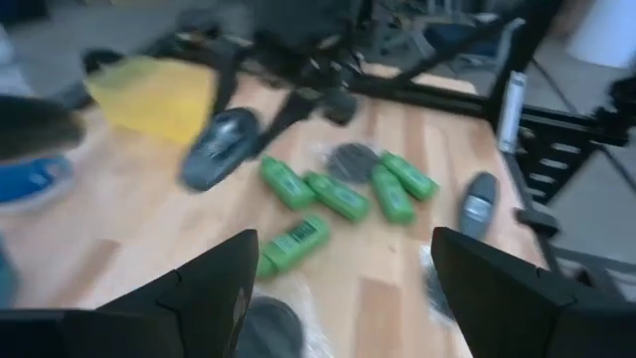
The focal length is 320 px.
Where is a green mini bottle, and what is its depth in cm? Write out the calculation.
Location: (336, 195)
Edge pixels: (304, 176), (367, 214)
Apparent size = √((367 − 304)² + (214 − 176)²) = 74 px
True size ≈ 10.1 cm
Distance = focal length × true size ÷ apparent size = 320 × 10.1 ÷ 74 = 43.7 cm
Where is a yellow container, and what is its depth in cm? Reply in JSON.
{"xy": [169, 88], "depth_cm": 57.6}
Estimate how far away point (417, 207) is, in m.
0.461
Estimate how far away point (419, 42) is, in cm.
296.6
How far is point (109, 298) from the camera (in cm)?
31.1
